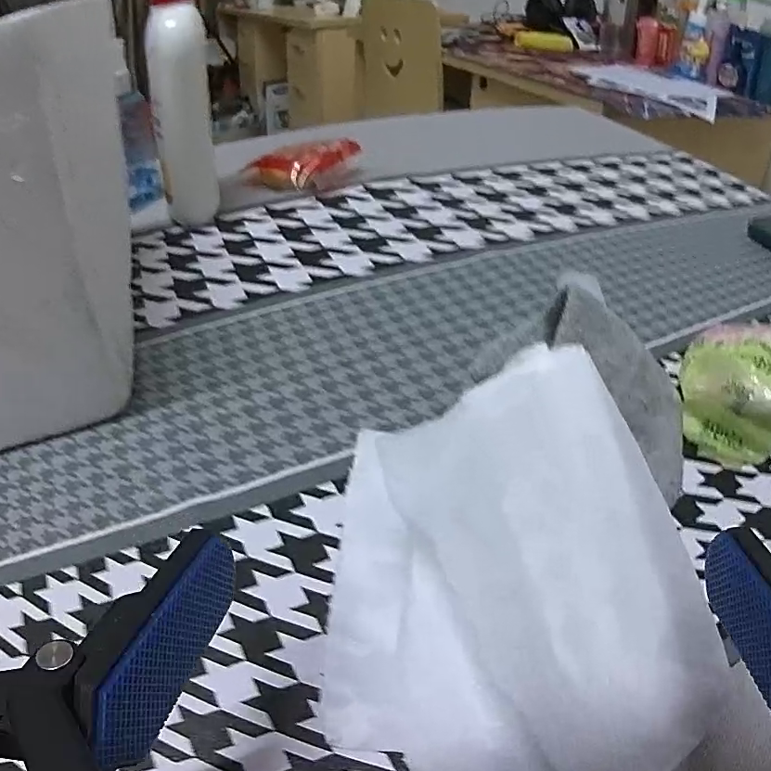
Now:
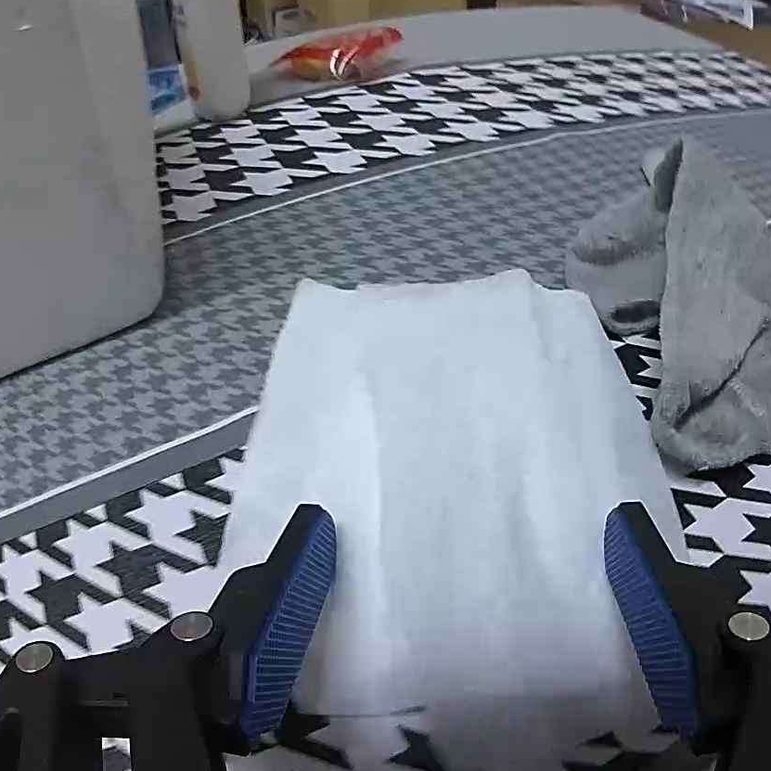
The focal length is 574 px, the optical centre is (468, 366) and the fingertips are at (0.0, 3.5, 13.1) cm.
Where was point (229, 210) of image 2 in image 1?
[191, 320]
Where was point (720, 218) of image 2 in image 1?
[596, 357]
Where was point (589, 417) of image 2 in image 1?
[461, 517]
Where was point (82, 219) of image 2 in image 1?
[63, 335]
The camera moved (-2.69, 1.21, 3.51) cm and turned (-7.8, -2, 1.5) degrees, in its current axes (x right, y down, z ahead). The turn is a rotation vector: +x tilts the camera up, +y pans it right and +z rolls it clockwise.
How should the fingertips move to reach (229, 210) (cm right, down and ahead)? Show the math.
Match in image 1: (191, 320)
Lens distortion: too large to triangulate
Depth by eye ≈ 22.3 cm
Right of the camera ≈ -10.2 cm
Down from the camera ≈ -6.7 cm
Offset = (right, down, depth) - fingertips = (-10.2, -6.7, 22.3) - (0.0, 3.5, 13.1) = (-10.2, -10.2, 9.2) cm
Between the fingers? no
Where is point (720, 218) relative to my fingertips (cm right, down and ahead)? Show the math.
Match in image 1: (596, 357)
Lens distortion: too large to triangulate
Depth by eye ≈ 15.1 cm
Right of the camera ≈ 7.3 cm
Down from the camera ≈ -4.3 cm
Offset = (right, down, depth) - fingertips = (7.3, -4.3, 15.1) - (0.0, 3.5, 13.1) = (7.3, -7.8, 2.0) cm
Between the fingers? no
